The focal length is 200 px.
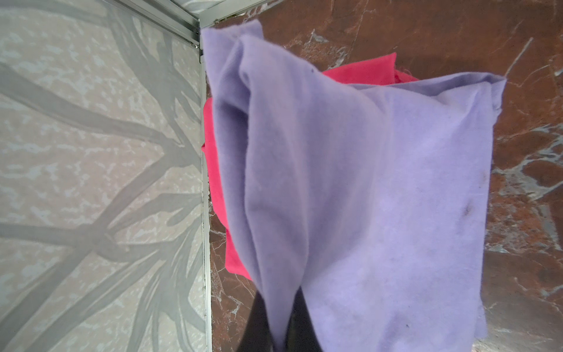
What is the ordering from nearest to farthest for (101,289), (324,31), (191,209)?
(324,31) → (101,289) → (191,209)

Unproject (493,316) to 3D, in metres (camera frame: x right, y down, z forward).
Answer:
(0.169, 0.105, 0.156)

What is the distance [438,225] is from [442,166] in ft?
0.145

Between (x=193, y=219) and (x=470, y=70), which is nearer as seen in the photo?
(x=470, y=70)

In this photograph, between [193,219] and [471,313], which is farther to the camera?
[193,219]

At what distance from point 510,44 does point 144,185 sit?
41.6 centimetres

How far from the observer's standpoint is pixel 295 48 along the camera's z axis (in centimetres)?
21.9

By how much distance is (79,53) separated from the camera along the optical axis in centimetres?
22.8

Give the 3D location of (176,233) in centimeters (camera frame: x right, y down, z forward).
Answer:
(-18.3, 9.6, 34.6)

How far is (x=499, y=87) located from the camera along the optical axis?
0.139m

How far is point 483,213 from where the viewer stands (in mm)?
150

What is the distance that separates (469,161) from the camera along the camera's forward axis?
14.8 centimetres

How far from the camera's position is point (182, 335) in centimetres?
37.0

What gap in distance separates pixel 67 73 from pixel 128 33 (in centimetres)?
9.2

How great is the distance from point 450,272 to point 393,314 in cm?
5.6

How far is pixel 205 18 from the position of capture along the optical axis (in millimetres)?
290

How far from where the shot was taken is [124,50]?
265mm
